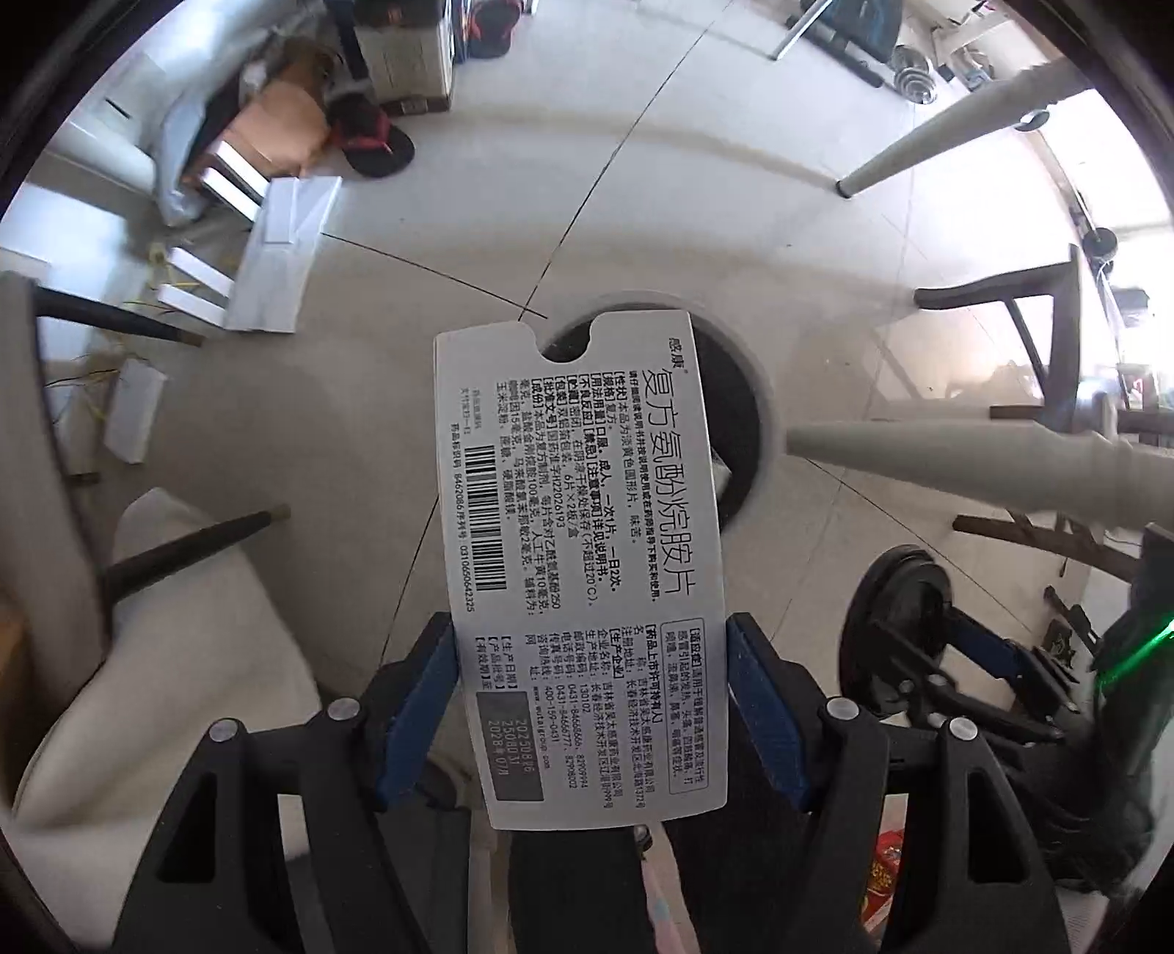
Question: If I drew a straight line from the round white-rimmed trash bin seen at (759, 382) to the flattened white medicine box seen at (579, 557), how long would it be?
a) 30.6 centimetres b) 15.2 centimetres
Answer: a

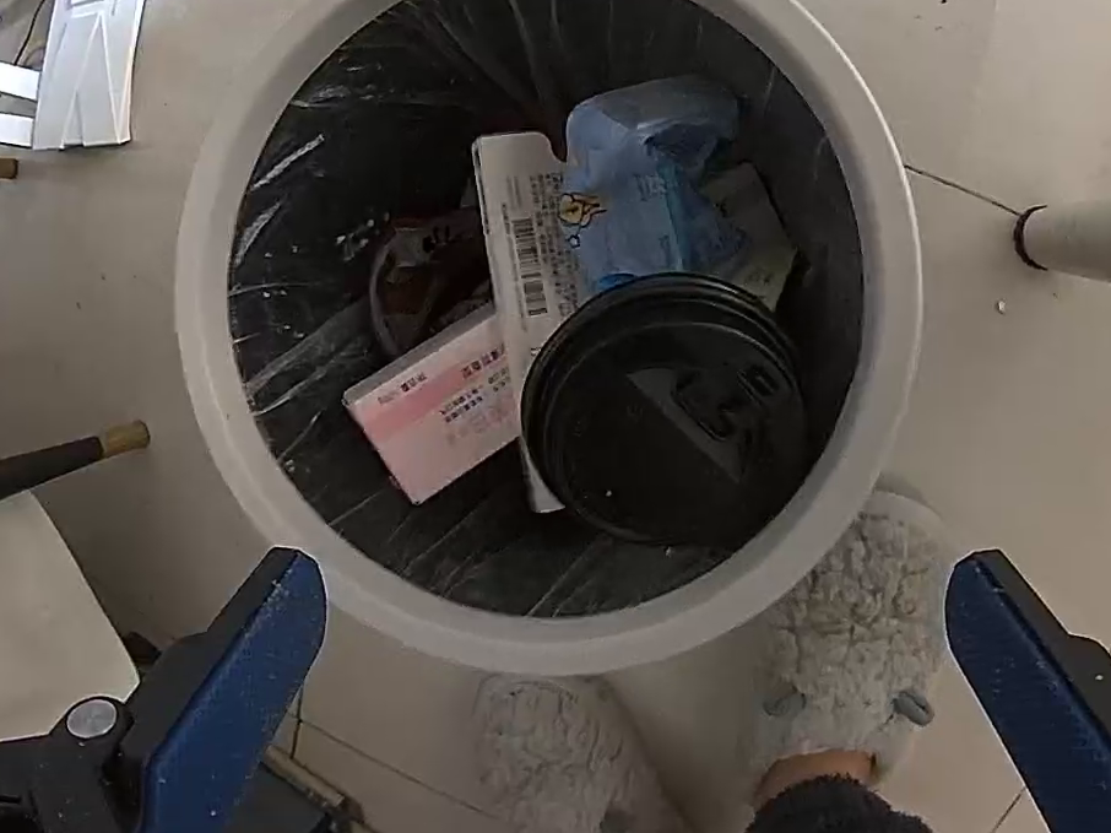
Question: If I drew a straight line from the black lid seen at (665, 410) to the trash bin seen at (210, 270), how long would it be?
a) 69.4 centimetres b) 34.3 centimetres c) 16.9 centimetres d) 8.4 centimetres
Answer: c

